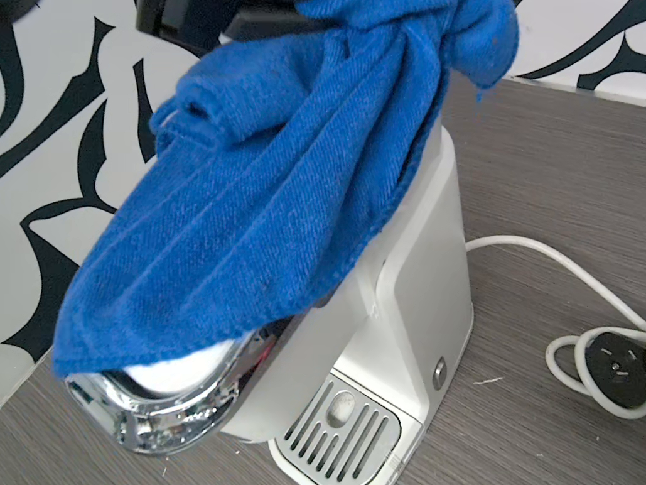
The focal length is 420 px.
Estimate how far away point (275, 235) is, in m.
0.13
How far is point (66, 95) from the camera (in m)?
0.46
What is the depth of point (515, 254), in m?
0.40
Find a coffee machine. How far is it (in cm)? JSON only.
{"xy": [416, 283], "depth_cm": 22.0}
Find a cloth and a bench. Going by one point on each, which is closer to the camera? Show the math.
Cloth: at (259, 204), depth ≈ 13.8 cm
Bench: at (639, 480), depth ≈ 28.6 cm
Comparison: 13.8 < 28.6
Closer: cloth
